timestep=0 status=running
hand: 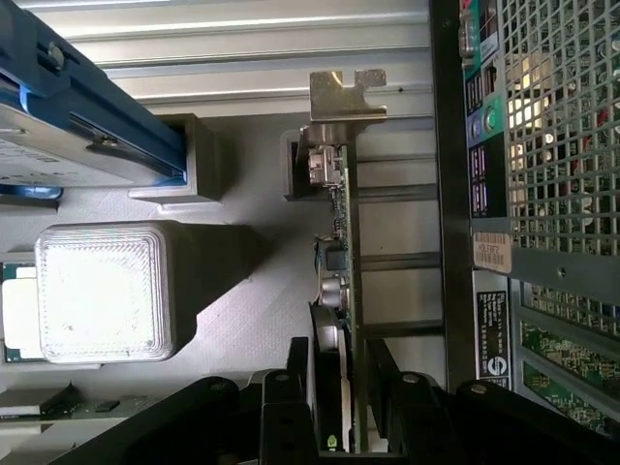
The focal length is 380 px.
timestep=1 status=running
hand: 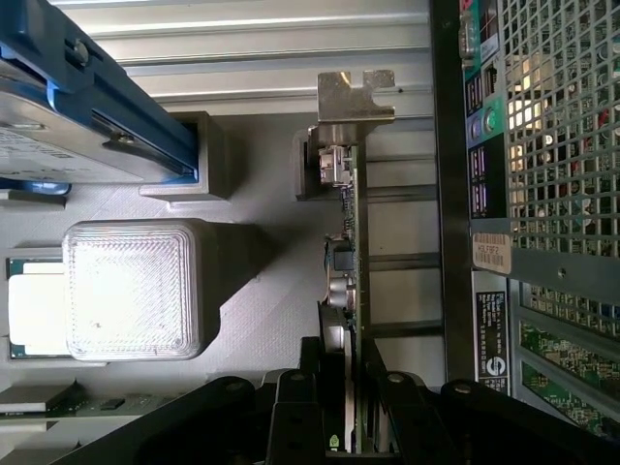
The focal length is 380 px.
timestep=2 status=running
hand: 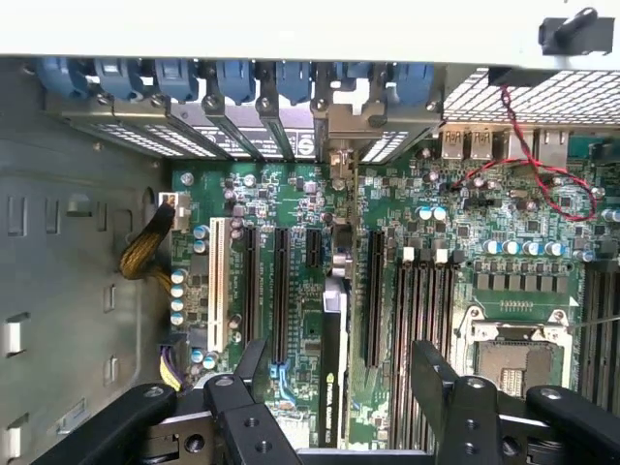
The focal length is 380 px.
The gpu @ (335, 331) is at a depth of 7 inches.
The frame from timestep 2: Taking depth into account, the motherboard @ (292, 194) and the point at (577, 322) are 8 inches apart.
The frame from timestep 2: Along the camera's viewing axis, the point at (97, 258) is 7 inches out.
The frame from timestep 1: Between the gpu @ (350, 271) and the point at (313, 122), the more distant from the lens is the point at (313, 122).
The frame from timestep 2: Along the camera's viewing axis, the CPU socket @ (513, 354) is 10 inches out.
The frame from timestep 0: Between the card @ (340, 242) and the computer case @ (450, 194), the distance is 3 inches.
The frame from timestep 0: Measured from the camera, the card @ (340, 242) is 6 inches away.
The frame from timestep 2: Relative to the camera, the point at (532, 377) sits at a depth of 10 inches.
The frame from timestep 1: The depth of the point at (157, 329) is 3 inches.
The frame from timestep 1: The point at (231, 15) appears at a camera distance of 9 inches.
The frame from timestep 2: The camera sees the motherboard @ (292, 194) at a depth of 10 inches.
